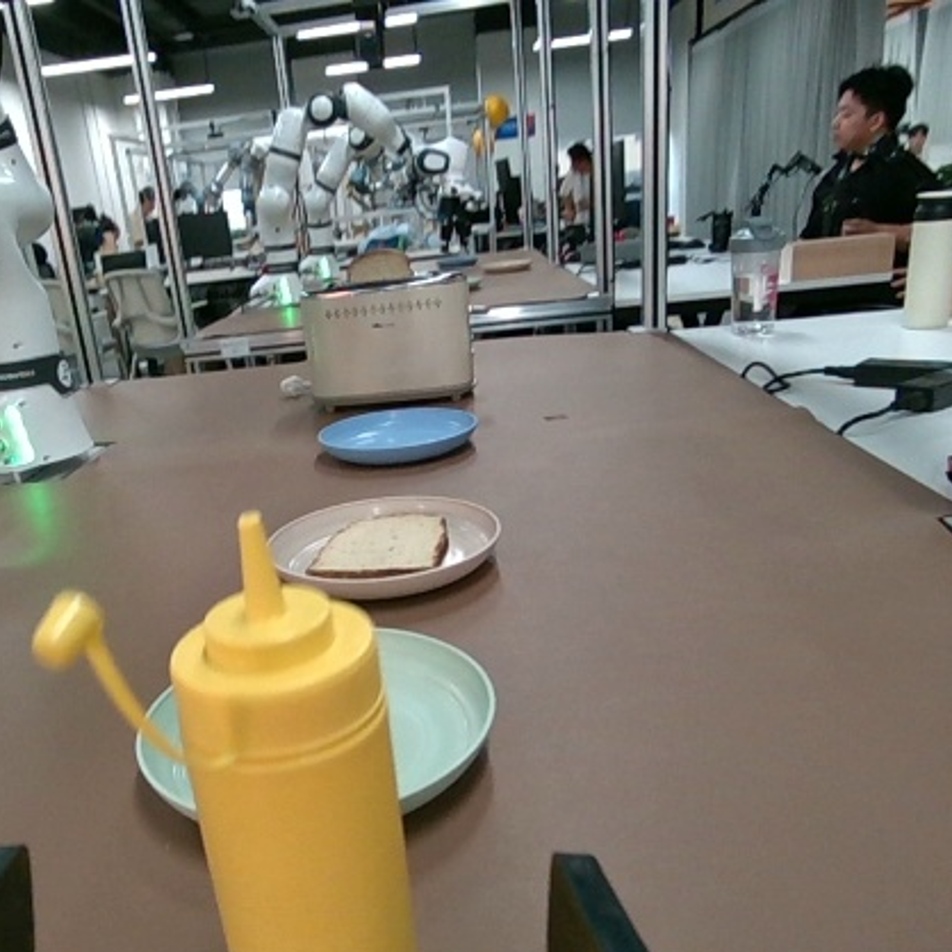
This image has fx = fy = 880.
distance, fingertips to the pale mint-green plate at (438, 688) = 14.3 inches
shift to point the fingers at the yellow squeeze bottle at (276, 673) = Left by 0.4 inches, then up by 0.7 inches
the yellow squeeze bottle forward separation from fingertips along the tool axis = 3.0 inches
